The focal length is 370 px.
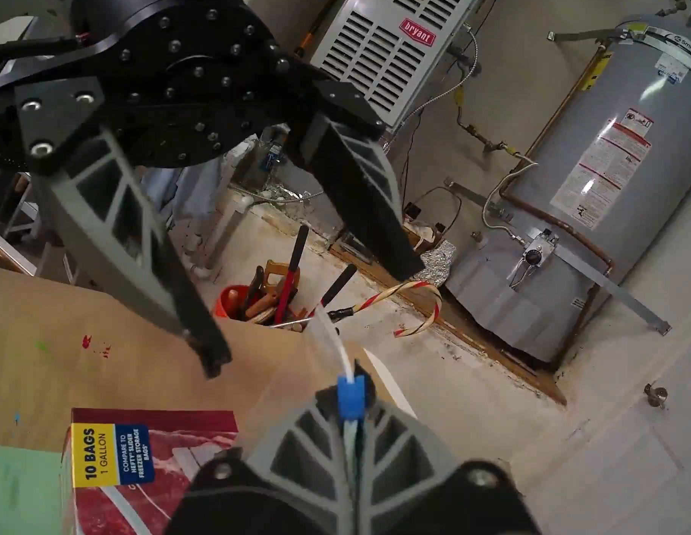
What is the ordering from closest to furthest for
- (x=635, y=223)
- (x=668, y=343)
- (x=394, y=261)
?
1. (x=394, y=261)
2. (x=668, y=343)
3. (x=635, y=223)

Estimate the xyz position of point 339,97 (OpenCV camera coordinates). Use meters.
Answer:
(-0.003, -0.078, 0.169)

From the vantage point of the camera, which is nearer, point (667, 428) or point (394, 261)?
point (394, 261)

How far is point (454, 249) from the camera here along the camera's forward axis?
1.602 meters

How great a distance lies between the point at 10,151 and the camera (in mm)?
110

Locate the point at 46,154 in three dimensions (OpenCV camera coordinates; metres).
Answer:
(-0.080, -0.031, 0.089)

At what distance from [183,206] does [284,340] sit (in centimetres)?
83.9

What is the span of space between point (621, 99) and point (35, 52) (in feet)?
5.500

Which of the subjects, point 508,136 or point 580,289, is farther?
point 508,136

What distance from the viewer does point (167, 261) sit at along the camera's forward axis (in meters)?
0.101

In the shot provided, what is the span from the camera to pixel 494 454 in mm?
1425

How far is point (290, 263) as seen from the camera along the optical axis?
1.185 m

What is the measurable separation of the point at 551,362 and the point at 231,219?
55.57 inches

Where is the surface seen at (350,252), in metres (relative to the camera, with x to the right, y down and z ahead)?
(0.019, -0.062, 1.381)

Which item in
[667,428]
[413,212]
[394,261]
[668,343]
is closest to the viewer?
[394,261]

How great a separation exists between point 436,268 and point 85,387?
4.862 ft

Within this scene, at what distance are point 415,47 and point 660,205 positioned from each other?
1.086 m

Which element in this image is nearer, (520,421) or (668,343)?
(668,343)

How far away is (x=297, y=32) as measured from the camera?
1.502 metres

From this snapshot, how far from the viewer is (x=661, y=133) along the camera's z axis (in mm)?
1160

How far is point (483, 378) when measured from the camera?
132.4 centimetres

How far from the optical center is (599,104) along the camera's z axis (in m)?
1.281

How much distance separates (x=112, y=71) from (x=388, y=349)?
129.0cm
